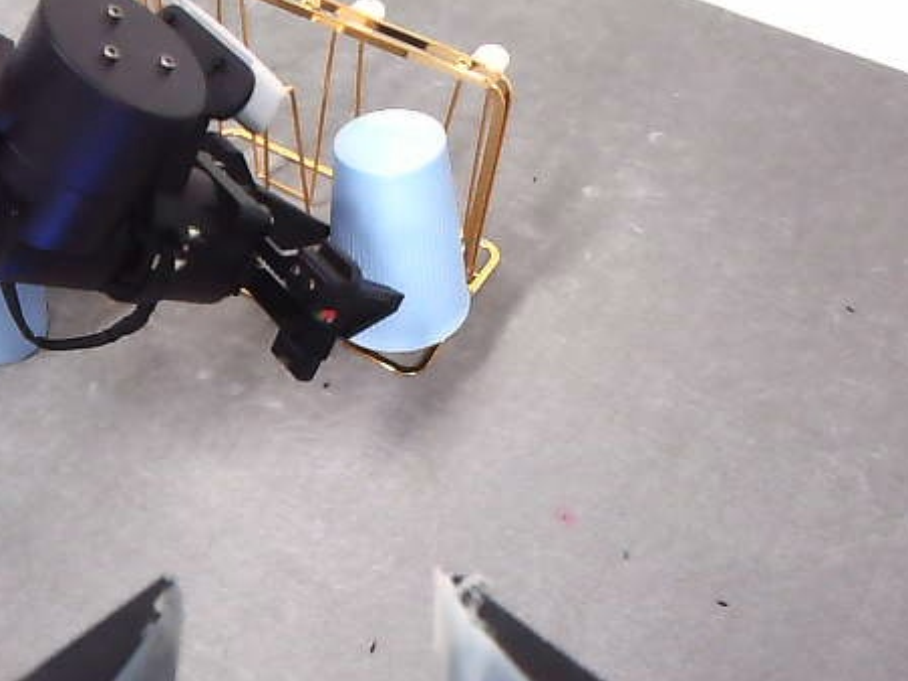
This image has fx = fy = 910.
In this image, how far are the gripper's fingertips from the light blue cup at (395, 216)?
I estimate 347 millimeters.
